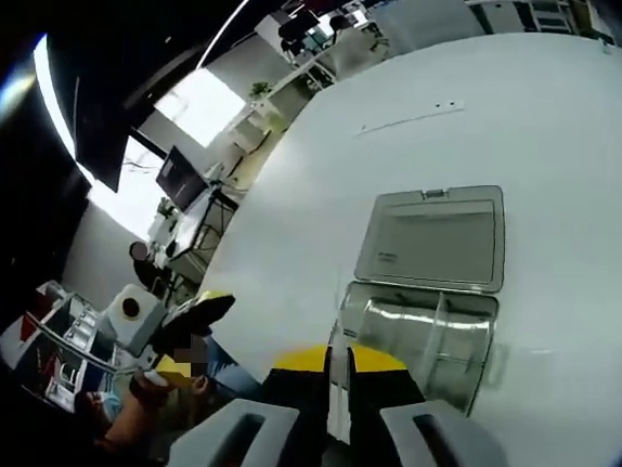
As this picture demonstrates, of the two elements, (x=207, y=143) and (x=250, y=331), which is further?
(x=207, y=143)

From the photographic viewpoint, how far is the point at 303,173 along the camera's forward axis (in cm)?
59.9

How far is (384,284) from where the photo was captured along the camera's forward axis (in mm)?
224

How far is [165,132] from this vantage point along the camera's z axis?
3.66 meters

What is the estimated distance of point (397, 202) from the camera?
0.905 ft

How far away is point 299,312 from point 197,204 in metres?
0.79

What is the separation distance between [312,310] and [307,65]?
12.764 ft

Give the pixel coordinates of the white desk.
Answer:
(573, 165)

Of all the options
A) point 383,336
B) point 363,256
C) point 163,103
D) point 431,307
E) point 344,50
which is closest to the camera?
point 431,307

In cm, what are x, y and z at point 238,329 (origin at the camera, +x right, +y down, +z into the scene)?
(-15.5, 20.0, 43.4)

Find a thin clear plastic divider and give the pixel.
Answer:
(338, 384)

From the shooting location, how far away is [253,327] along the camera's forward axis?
40.6cm

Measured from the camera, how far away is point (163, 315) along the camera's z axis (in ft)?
0.73

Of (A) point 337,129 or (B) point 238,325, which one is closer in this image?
(B) point 238,325

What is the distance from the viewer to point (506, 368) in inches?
4.83

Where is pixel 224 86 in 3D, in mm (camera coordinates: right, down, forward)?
(-2053, -3386, 4192)

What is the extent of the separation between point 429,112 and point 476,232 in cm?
34.1

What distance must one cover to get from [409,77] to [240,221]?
2.377 ft

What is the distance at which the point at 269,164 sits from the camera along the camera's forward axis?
2.826ft
